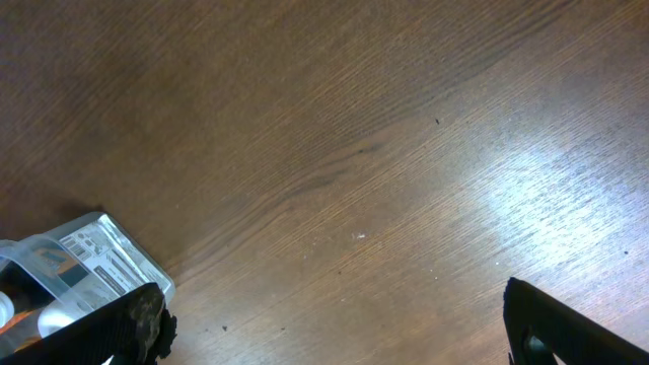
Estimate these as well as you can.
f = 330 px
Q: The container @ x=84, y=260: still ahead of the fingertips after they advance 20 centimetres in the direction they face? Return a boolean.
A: false
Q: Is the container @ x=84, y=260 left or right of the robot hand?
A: Left, judging by the image.
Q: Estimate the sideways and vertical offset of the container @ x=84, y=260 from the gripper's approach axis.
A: Go 18.7 centimetres to the left and 9.1 centimetres down.
